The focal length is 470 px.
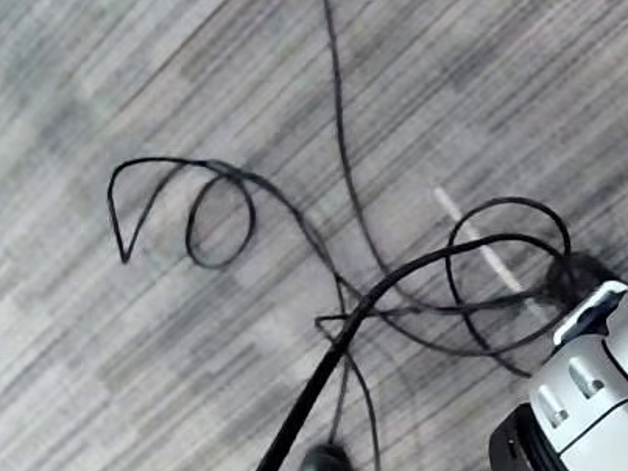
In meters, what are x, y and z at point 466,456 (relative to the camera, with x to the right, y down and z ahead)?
(0.203, 0.295, 0.587)

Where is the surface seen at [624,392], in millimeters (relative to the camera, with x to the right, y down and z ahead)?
(147, 74, 200)

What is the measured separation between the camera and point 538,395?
22.8cm

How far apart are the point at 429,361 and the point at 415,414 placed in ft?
0.25

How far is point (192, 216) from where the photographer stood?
75.0 cm

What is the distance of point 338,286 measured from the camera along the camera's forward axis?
65.7 cm

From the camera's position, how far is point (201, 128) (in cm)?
74.5

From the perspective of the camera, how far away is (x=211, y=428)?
73.8 centimetres

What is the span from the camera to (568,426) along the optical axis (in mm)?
209

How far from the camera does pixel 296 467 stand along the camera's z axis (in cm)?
68.2

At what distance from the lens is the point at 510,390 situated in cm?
56.3

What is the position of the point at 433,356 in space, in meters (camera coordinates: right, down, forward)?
(0.160, 0.161, 0.603)

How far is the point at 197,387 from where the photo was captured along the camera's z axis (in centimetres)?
74.7
